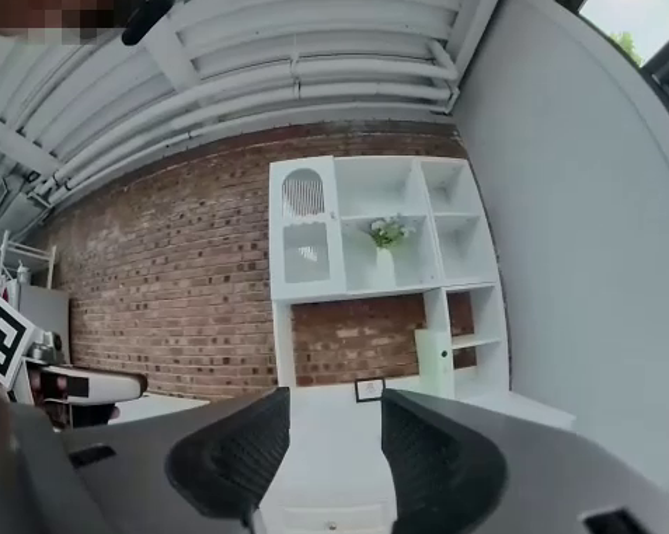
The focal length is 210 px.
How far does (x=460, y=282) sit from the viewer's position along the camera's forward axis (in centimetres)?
84.5

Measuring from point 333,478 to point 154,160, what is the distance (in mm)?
2546

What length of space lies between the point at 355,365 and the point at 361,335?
165mm

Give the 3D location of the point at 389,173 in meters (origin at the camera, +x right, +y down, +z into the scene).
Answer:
(0.296, -0.516, 1.100)

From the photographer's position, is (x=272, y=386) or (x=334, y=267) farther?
(x=272, y=386)

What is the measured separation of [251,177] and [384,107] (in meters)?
1.08

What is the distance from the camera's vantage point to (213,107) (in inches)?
46.92

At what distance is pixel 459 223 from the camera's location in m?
1.02

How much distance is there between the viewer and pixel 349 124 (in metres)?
1.48

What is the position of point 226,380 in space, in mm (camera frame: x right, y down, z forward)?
(-639, 659, 1052)

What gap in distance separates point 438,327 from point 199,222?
61.99 inches

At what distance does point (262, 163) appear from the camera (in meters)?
1.40

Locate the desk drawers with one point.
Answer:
(333,527)

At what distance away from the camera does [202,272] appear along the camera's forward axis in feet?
3.99

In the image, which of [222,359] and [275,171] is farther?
[222,359]

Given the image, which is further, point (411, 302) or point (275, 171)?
point (411, 302)

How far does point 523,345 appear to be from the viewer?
0.95m

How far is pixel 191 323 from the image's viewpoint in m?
1.14
